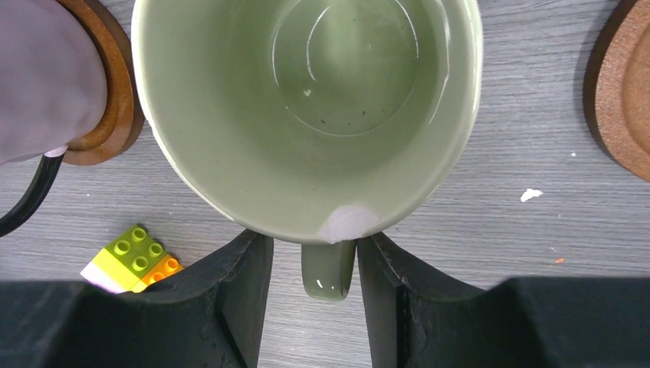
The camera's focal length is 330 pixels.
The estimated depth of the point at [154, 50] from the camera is 0.089 m.
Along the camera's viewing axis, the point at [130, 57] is 0.185 m out.
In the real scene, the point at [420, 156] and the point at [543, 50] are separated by 0.102 m, point to point.
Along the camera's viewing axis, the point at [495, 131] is 0.165 m out.
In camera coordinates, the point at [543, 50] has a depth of 0.147 m.
